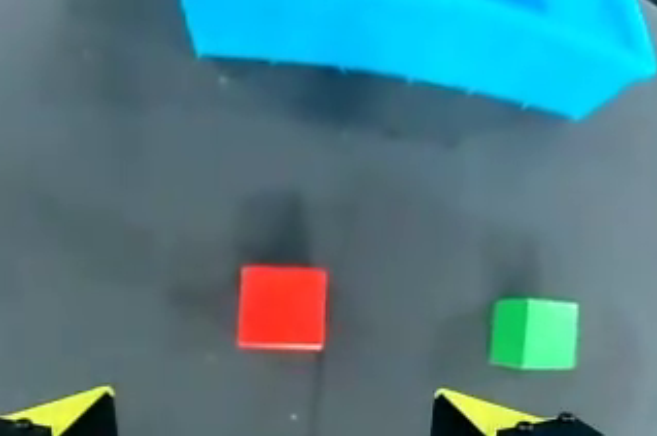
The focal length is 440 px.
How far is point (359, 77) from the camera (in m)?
0.203
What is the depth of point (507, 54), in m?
0.162
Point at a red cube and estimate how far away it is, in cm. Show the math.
Location: (285, 299)
Edges: (239, 308), (326, 308)
Size in the image = 326 - 239 = 87 px
True size: about 3.1 cm
Depth = focal length * true size / size in the image = 440 * 3.1 / 87 = 15.7 cm
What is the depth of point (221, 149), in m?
0.195
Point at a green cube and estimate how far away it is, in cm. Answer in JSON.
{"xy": [532, 338], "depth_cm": 15.3}
